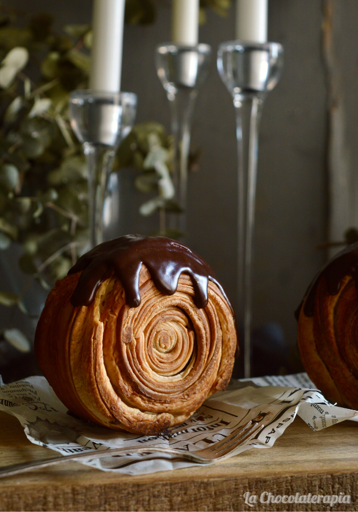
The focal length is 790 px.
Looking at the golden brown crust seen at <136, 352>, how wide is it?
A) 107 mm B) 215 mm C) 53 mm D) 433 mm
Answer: A) 107 mm
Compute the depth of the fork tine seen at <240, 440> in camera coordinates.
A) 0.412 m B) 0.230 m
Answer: A) 0.412 m
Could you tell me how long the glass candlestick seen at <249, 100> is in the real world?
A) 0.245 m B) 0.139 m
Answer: A) 0.245 m
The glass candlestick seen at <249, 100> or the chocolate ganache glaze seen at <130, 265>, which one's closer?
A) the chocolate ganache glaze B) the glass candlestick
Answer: A) the chocolate ganache glaze
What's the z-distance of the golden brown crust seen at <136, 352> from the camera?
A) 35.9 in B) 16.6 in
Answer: B) 16.6 in
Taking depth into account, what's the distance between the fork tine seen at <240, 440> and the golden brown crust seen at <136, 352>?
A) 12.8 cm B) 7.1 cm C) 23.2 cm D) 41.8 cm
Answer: B) 7.1 cm
